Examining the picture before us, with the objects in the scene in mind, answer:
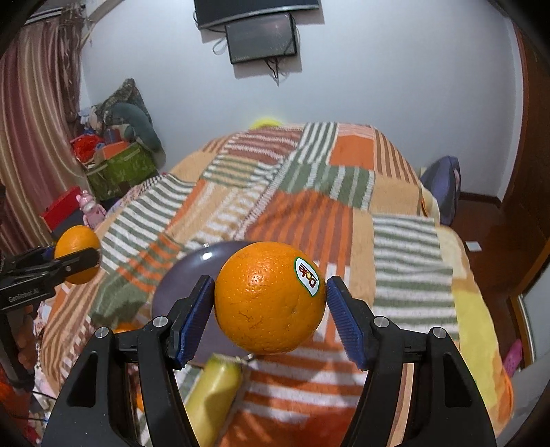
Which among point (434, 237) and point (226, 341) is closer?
point (226, 341)

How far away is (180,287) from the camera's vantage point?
279 millimetres

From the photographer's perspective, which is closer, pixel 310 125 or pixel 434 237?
pixel 434 237

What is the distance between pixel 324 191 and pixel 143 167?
5.066ft

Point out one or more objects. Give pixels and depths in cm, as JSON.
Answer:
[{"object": "banana", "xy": [215, 388], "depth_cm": 13.4}]

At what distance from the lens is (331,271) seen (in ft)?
0.870

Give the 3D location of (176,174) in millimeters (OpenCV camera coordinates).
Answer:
(-241, -138, 505)

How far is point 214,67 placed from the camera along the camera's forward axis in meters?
1.046

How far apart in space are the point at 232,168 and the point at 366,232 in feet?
1.179

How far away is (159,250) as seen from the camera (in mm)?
350

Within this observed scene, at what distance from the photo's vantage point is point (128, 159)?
125.2 cm

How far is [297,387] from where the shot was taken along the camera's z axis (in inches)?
6.34

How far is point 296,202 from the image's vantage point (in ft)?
1.279

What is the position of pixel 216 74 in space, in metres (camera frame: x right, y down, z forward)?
(-0.339, -0.989, 1.075)

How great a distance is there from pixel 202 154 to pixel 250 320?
0.567 m

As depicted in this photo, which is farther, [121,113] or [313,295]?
[121,113]

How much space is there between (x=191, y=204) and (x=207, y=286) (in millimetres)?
398

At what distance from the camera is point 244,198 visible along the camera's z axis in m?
0.409
